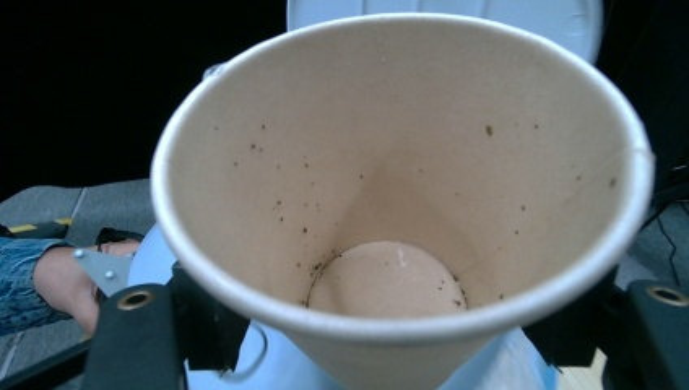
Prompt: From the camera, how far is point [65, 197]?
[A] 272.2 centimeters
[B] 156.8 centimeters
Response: B

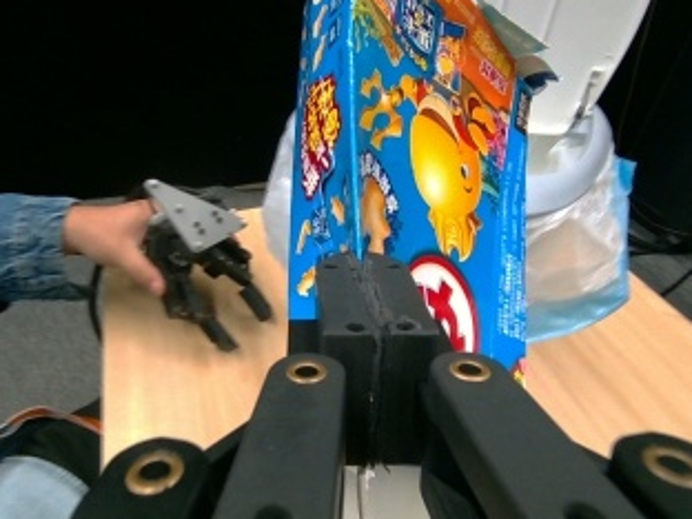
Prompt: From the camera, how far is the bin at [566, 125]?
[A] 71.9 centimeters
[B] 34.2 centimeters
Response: B

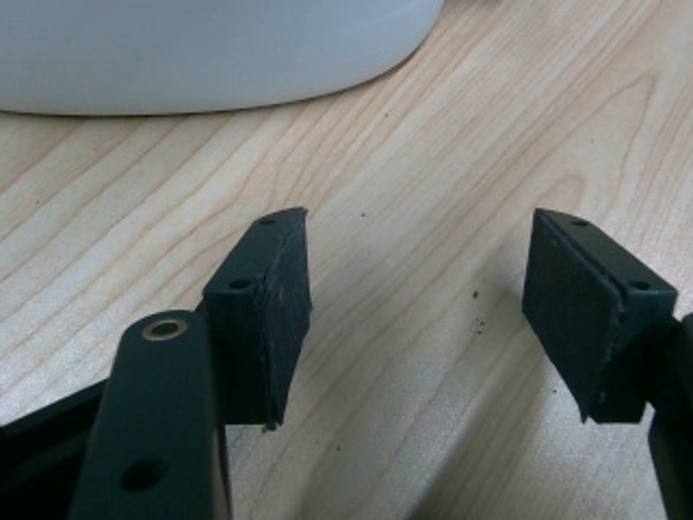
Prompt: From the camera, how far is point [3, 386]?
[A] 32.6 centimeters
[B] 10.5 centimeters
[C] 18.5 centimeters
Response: B

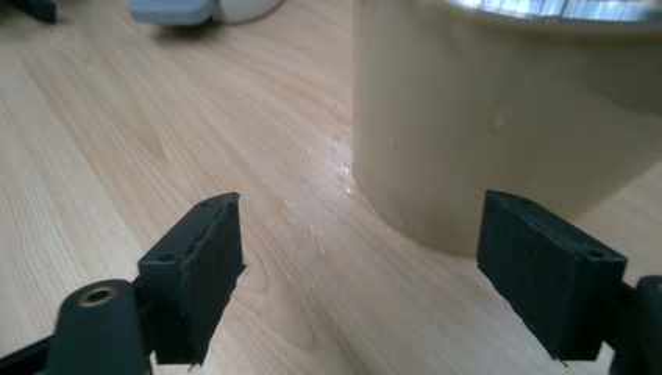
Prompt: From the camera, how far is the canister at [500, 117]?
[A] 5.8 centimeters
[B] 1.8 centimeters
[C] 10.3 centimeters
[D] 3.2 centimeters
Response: C

